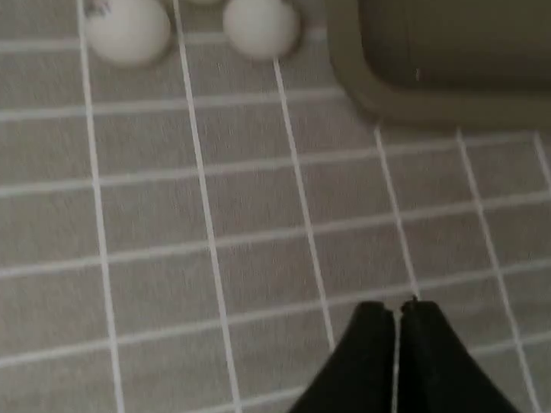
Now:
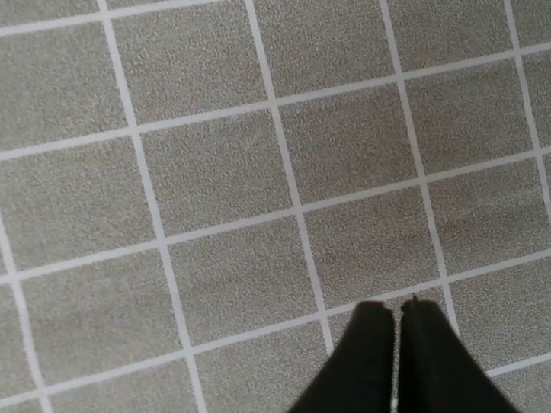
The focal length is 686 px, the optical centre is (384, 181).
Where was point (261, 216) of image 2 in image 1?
[194, 329]
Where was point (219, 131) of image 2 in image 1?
[169, 263]
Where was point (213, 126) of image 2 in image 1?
[164, 259]
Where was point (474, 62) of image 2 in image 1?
[364, 222]
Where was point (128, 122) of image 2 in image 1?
[100, 253]
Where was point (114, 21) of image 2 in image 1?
[102, 185]
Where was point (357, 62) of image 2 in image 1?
[277, 218]
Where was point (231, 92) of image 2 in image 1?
[181, 235]
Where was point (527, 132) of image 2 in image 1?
[406, 274]
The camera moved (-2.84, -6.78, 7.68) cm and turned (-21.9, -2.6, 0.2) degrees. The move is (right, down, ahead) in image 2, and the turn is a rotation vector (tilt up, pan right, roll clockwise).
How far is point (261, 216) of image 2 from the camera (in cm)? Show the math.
In image 1: (194, 329)
Lens distortion: small
With the camera's turn undone = (194, 329) rotated by (21.9, 2.6, -0.2) degrees = (229, 64)
Parallax in y = 64 − 216 = -152 px
Pixels from centre = 64 − 181 = -117 px
Depth = (focal length × move down − pixels from centre × move ahead) / parallax = (686 × (-6.78) − (-117) × 7.68) / (-152) = (-4651.08 − (-898.56)) / (-152) = -3752.52 / (-152) = 24.7 cm
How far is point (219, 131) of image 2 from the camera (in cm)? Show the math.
In image 1: (169, 263)
Lens distortion: small
With the camera's turn undone = (169, 263) rotated by (21.9, 2.6, -0.2) degrees = (197, -3)
Parallax in y = -3 − 131 = -134 px
Pixels from centre = -3 − 181 = -184 px
Depth = (focal length × move down − pixels from centre × move ahead) / parallax = (686 × (-6.78) − (-184) × 7.68) / (-134) = (-4651.08 − (-1413.12)) / (-134) = -3237.96 / (-134) = 24.2 cm
